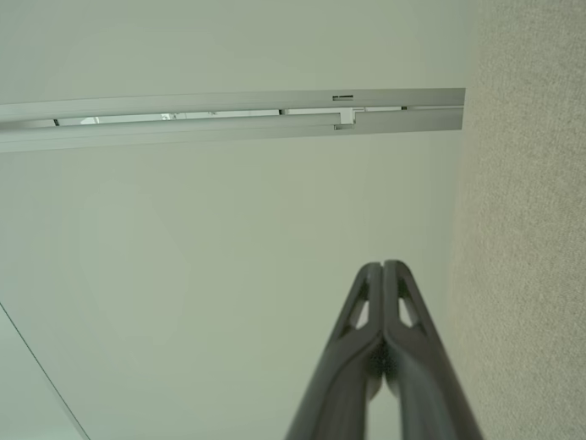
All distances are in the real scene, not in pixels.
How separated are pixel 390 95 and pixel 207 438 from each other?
969mm

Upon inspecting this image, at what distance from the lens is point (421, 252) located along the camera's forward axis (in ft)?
2.615

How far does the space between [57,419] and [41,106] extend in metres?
0.803

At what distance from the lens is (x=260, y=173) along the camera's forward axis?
76.0cm

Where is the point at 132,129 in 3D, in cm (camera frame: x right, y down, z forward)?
(-26.3, -14.9, 75.0)

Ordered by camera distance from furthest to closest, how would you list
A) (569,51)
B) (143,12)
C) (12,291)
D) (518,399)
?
(12,291) → (143,12) → (518,399) → (569,51)

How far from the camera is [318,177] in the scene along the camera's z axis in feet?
2.453

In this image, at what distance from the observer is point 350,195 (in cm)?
75.5

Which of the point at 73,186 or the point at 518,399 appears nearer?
the point at 518,399

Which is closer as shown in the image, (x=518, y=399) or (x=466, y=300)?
(x=518, y=399)

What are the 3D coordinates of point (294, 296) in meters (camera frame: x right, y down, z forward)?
(0.004, 0.160, 0.873)

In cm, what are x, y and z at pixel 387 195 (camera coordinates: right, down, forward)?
(17.3, -4.5, 74.9)

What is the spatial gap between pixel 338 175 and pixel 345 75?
6.62 inches

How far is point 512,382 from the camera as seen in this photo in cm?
27.6

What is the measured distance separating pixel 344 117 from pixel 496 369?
49.3cm

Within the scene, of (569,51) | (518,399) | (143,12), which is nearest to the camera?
(569,51)

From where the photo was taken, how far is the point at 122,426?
1102 millimetres

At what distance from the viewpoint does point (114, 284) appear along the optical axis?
903 mm

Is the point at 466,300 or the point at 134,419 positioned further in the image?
the point at 134,419

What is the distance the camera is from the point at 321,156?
2.400 ft

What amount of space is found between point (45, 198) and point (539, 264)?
843 millimetres

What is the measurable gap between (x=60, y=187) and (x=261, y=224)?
35.8 centimetres

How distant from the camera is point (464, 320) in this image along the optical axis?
0.394 metres
